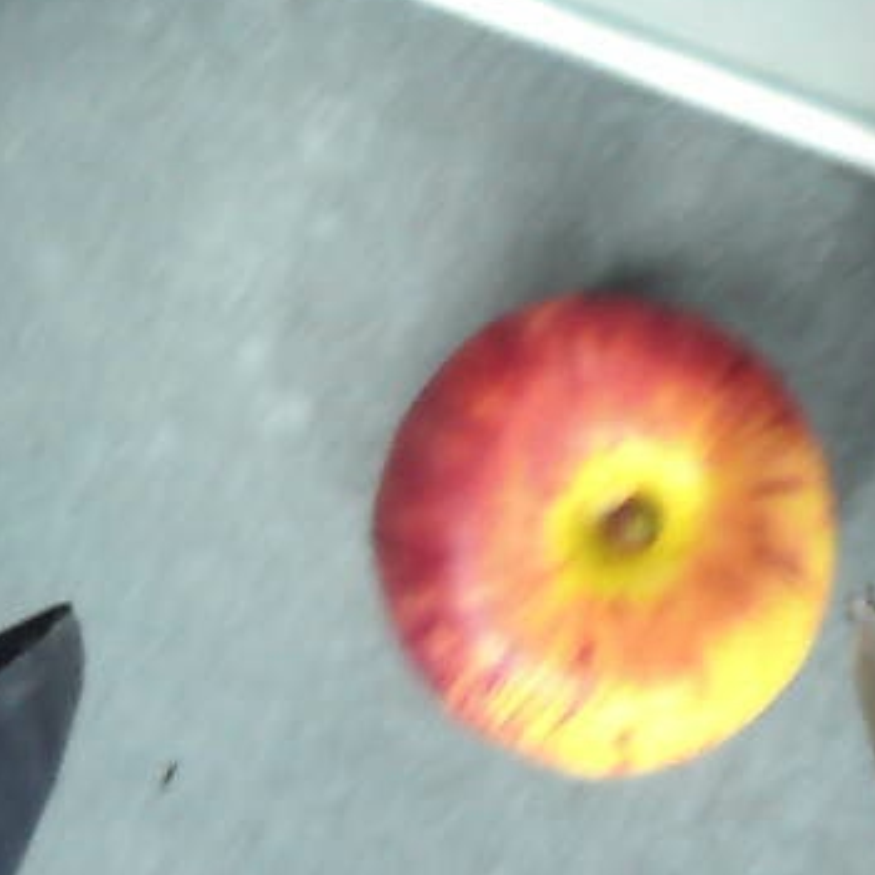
Measured left/right from the fingertips, the apple near (607, 534) sits 1.8 centimetres right.
To be level with the apple near (607, 534), the gripper must still advance 3.1 centimetres.
